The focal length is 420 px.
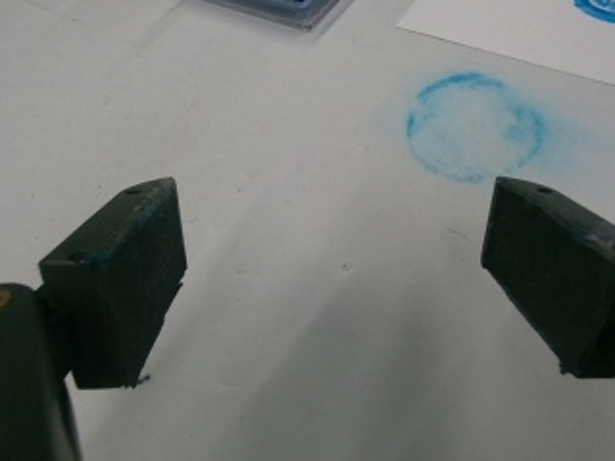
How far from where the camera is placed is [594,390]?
102 millimetres

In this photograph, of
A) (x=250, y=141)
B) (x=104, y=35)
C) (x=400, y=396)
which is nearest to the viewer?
(x=400, y=396)

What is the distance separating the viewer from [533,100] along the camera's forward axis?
0.145m

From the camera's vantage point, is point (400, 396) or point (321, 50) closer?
point (400, 396)

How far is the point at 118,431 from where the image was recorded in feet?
0.408

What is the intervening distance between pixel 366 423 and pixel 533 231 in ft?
0.213

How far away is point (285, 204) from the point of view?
0.489 ft

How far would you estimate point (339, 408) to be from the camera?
4.47 inches

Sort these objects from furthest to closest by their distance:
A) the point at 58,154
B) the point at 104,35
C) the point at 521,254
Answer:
the point at 104,35 > the point at 58,154 > the point at 521,254

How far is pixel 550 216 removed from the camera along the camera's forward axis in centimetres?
8.0

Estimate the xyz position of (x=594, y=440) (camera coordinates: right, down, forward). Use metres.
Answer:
(0.068, 0.050, 0.097)

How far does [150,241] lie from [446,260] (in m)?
0.085

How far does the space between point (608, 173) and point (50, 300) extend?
0.150 meters

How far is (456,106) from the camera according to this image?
0.152 m

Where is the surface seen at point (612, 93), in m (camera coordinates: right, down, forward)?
(0.104, -0.047, 0.139)

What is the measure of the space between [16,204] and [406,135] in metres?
0.169

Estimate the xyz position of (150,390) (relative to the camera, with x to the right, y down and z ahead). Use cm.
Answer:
(-4.8, 4.9, 12.8)

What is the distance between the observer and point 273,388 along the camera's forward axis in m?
0.120

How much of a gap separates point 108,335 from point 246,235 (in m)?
0.078

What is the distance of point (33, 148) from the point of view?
0.198 metres

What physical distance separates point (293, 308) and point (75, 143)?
0.450ft

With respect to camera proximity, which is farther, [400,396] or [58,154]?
[58,154]

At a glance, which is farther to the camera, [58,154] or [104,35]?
[104,35]
